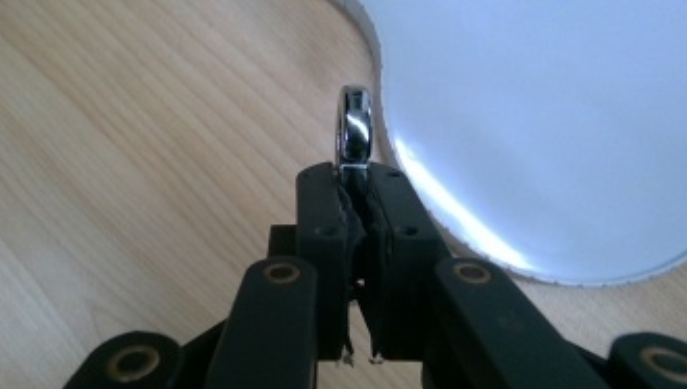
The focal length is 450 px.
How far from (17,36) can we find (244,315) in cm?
23.0

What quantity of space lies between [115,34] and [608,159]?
23.8 centimetres

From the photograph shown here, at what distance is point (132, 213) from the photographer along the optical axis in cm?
20.2

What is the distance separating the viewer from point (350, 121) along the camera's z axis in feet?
0.329

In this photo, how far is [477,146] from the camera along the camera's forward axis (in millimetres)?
203

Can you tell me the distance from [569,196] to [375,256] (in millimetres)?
148

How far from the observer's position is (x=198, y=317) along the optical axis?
0.198 m

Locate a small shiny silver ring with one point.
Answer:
(354, 121)

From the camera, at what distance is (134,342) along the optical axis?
0.059 m

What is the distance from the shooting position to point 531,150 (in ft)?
0.673

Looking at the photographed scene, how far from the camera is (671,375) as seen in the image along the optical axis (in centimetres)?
5.8

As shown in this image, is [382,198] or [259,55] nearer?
[382,198]

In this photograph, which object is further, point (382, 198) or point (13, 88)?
point (13, 88)

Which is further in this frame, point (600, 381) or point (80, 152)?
point (80, 152)

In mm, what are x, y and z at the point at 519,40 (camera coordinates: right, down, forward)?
(81, -72, 213)

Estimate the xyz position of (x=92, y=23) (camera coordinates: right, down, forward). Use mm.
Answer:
(-125, -85, 212)

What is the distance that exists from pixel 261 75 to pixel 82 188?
9.9 centimetres

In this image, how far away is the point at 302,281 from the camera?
0.071 m
